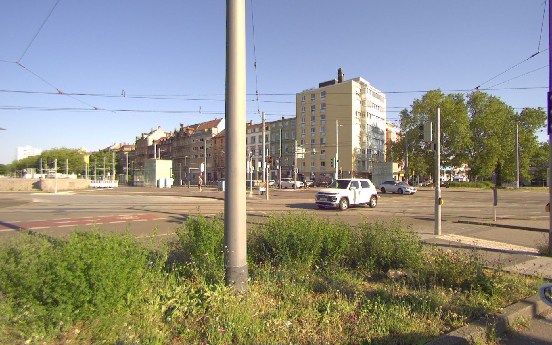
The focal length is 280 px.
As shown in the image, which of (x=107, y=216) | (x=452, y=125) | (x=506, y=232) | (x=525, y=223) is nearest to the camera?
(x=506, y=232)

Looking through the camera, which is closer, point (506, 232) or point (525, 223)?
point (506, 232)

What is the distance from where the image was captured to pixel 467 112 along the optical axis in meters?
65.3

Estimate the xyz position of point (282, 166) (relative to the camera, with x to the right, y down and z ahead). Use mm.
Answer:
(1244, -1972, 75777)

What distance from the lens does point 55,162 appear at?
2959 cm

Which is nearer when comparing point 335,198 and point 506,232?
point 506,232

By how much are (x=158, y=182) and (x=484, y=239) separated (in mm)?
42483

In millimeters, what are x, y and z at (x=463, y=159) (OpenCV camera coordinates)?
(38806, -3104, 59148)

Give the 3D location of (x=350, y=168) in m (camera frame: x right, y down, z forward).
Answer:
(16.14, -1.21, 63.20)

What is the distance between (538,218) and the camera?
981 cm

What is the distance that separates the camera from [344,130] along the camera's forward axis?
6393 cm

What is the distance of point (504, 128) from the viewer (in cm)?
5568

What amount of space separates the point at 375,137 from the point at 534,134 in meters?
30.5

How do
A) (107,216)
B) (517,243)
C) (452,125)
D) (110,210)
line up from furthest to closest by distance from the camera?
1. (452,125)
2. (110,210)
3. (107,216)
4. (517,243)

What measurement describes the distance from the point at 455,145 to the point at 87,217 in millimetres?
63334

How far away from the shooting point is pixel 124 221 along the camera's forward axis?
375 inches

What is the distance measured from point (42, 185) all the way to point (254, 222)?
34022 mm

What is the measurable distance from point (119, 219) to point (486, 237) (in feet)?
36.4

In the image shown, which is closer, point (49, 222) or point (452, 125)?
point (49, 222)

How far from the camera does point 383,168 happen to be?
153 ft

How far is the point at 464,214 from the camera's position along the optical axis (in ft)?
38.7

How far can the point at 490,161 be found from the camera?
57.2m

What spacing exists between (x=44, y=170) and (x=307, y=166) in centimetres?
5277
